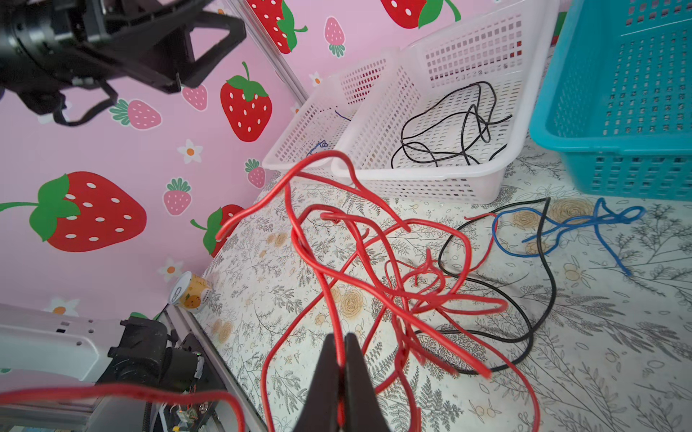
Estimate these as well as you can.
[request] Estimate depth: the spot at pixel (226, 100). Report lengths in m.
[reply] 0.737 metres.
[request] Estimate depth: the spot at pixel (204, 334). Report lengths in m.
[reply] 0.518 metres.
[request] Estimate depth: the spot at pixel (193, 69). Report lengths in m.
[reply] 0.225 metres.
